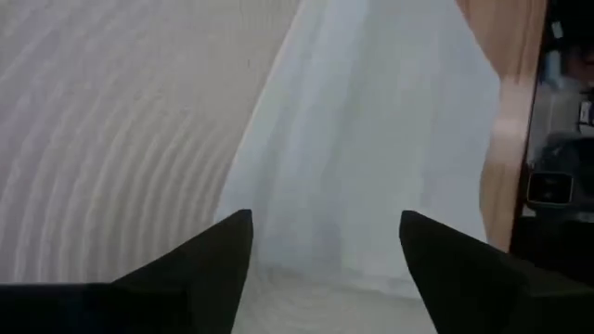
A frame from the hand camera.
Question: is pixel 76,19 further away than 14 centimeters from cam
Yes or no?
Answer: no

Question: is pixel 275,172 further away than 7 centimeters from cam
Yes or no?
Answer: yes

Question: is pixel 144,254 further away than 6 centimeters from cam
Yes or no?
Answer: yes

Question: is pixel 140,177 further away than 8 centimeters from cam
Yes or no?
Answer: yes

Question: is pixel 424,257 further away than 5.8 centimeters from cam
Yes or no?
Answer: yes

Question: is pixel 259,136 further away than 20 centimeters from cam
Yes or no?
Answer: no

